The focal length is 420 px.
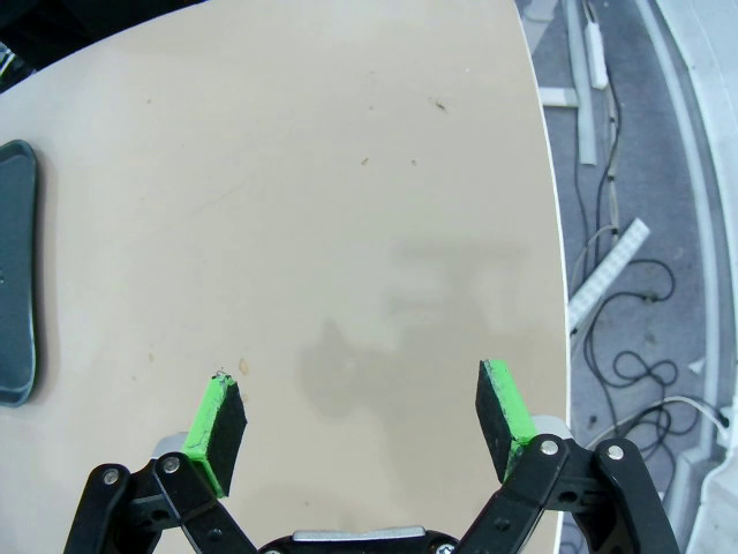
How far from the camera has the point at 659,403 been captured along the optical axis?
3.160ft

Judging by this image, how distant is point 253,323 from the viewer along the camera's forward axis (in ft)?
0.929

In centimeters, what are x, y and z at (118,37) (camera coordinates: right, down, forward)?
(-24.5, -24.1, 30.1)

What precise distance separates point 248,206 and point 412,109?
13.5cm

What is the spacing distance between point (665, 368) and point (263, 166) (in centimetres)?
118.9

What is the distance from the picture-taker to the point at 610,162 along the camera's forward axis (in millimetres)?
988

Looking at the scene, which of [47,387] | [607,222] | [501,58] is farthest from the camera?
[607,222]

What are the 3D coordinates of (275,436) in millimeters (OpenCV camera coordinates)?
(-68, 108, 281)

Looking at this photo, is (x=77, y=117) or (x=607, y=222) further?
(x=607, y=222)

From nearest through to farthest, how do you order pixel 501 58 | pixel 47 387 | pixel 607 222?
1. pixel 501 58
2. pixel 47 387
3. pixel 607 222

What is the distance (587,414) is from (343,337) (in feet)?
3.234

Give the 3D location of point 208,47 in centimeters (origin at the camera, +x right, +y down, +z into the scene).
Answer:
(-13.5, -19.9, 29.2)

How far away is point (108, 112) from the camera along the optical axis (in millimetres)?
299

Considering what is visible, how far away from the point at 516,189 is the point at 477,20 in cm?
14.4

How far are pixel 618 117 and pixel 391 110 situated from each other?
105.9 centimetres

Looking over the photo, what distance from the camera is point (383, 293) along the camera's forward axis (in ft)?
0.907

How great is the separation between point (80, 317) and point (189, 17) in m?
0.281

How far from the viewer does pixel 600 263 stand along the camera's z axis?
99.1 centimetres

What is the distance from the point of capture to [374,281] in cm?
27.7

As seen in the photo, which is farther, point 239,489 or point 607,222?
point 607,222

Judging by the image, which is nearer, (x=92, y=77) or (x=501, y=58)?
(x=501, y=58)

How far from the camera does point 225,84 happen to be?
0.948 feet

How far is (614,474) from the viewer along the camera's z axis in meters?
0.076
